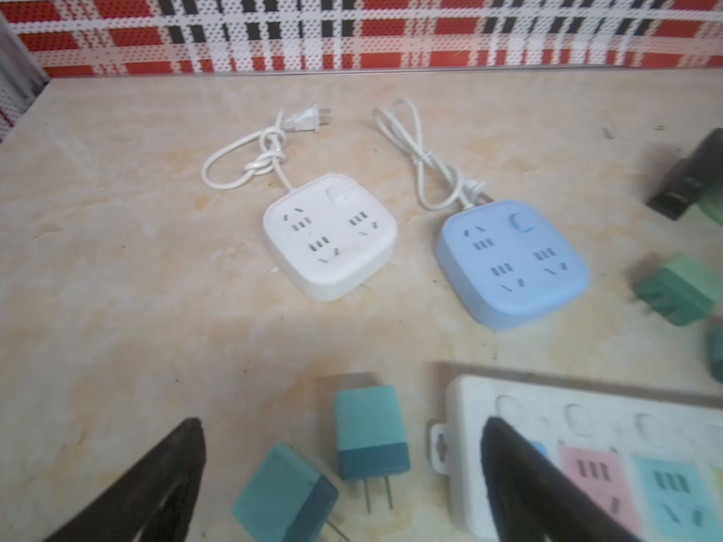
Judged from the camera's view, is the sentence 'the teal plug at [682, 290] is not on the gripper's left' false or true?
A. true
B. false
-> A
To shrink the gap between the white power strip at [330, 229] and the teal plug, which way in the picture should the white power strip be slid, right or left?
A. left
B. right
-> B
